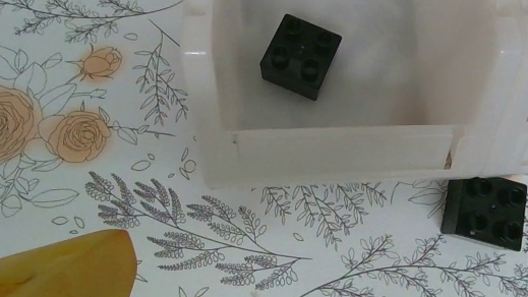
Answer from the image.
The axial distance from the jaws to the small black lego at pixel <301, 52> is 118 millimeters.
The alignment correction needed for the small black lego at pixel <301, 52> in the tool frame is 13 millimeters left and 8 millimeters up.
